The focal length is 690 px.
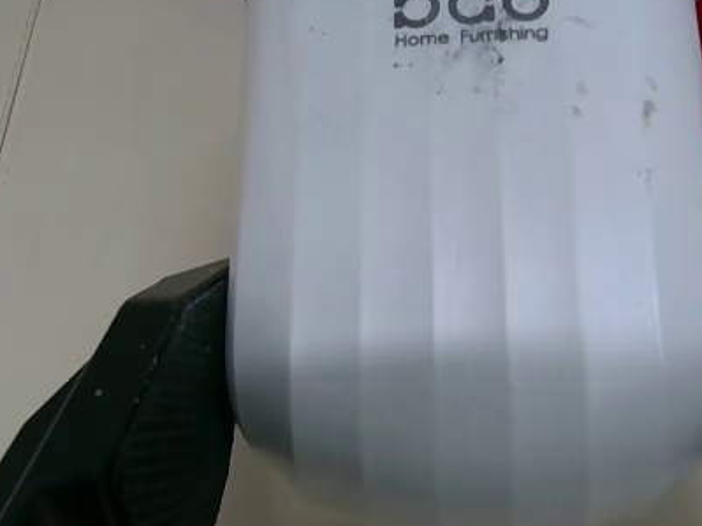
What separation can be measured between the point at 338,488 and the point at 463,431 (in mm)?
17

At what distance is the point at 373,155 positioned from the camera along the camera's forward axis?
78 millimetres

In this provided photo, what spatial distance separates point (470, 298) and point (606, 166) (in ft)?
0.070

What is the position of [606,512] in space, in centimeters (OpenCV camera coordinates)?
(2.7, 2.7, 7.2)

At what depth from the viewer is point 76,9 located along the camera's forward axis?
17.1cm

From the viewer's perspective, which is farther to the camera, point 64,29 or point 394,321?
point 64,29

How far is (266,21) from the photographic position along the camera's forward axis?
0.090 meters

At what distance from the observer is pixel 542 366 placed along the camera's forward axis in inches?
2.66

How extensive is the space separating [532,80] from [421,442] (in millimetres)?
41

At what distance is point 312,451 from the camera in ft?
0.245

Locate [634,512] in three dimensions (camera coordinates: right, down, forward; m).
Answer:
(0.031, 0.028, 0.074)

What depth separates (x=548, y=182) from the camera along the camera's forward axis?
0.239 feet

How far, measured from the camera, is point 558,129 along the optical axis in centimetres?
7.4

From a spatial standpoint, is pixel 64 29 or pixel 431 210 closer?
pixel 431 210

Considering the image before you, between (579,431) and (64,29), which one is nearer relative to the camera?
(579,431)

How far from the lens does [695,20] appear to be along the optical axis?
8.6cm

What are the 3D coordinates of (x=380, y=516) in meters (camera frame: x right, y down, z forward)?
(0.003, 0.029, 0.079)

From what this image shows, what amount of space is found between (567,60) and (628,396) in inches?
1.48

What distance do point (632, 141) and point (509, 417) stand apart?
0.033 m

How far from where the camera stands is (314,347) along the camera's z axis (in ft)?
0.235
